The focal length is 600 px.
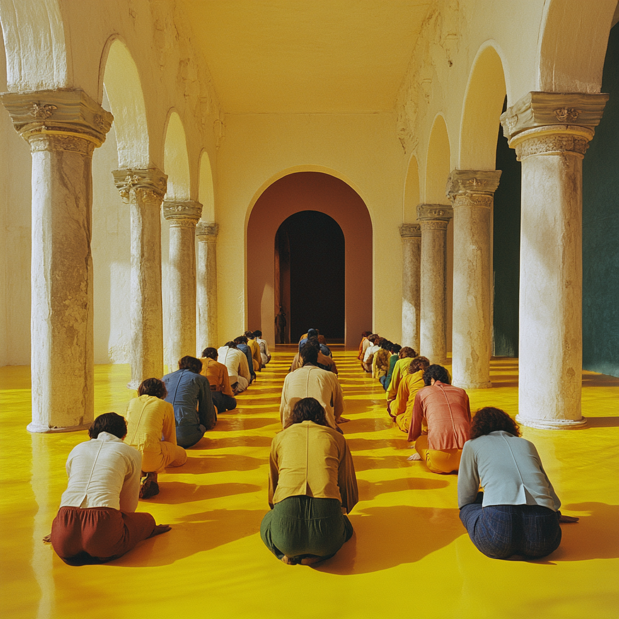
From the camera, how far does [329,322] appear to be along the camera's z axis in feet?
102

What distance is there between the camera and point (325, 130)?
59.1ft

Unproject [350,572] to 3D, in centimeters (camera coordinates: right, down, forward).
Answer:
(23, 145, 329)

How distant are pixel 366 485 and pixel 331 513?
1708mm

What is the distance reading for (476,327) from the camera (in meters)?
10.5

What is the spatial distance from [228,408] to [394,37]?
9616mm

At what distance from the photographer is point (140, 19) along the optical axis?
9.75 metres

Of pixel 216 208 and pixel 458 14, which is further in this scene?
pixel 216 208

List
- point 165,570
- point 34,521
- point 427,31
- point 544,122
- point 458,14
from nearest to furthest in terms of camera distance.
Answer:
point 165,570, point 34,521, point 544,122, point 458,14, point 427,31

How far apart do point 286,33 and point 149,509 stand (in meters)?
11.6

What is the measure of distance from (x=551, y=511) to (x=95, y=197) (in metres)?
15.4

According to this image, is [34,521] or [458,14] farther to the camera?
[458,14]

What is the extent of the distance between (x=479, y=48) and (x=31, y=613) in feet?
30.6

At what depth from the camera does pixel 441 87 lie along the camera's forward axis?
12.2 meters

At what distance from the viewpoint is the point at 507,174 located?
1745cm

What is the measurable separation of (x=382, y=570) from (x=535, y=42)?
6.27 meters

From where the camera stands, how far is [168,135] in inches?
519

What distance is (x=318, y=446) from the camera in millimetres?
3607

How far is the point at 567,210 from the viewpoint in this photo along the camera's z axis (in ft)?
23.0

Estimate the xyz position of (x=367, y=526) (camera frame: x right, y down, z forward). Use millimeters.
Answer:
(395, 1467, 4047)

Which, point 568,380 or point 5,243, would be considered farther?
point 5,243

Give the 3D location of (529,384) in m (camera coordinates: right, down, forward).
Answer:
(2.64, 0.90, 7.16)

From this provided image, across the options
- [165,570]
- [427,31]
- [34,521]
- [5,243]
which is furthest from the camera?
[5,243]
